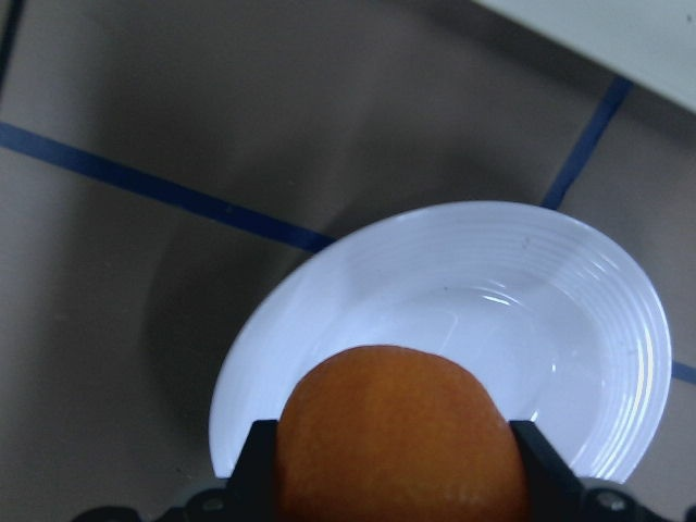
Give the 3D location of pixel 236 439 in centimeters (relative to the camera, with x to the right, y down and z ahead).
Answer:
(-5.1, 7.9, 22.5)

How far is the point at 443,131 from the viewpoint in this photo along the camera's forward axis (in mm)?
223

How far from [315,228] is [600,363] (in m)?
0.15

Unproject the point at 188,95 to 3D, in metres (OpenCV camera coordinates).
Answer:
(-0.066, -0.068, 0.204)

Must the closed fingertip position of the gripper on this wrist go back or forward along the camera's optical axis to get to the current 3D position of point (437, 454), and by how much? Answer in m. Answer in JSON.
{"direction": "back", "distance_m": 0.033}

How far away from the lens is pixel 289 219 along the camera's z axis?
0.23m

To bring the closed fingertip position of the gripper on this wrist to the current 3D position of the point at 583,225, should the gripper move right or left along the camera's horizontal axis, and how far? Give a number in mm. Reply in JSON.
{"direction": "right", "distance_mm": 85}

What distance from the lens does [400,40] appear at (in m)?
0.21

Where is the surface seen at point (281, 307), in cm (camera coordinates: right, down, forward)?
(-2.8, 1.8, 20.4)

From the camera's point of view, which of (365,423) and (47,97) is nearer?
(365,423)

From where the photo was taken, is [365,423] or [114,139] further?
[114,139]

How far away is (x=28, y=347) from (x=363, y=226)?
0.540ft

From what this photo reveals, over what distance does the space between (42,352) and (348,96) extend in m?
0.18

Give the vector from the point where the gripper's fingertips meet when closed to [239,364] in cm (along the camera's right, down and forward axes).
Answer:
(-5.9, -1.5, 5.0)

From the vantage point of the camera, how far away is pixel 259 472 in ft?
0.41

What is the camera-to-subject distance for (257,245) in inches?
9.06

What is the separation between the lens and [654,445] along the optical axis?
314mm

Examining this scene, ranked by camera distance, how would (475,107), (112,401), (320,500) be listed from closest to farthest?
(320,500) → (475,107) → (112,401)

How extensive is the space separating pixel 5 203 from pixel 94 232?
0.04m

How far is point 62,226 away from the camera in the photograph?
21.5cm

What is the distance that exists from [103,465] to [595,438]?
257 mm

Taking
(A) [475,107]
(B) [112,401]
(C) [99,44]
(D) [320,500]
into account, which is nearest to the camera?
(D) [320,500]

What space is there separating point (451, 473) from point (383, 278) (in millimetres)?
98

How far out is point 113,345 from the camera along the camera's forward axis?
0.780 feet

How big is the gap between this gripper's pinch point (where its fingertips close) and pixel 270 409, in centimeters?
8.4

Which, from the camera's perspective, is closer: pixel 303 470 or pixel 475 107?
pixel 303 470

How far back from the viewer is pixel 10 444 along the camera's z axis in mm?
249
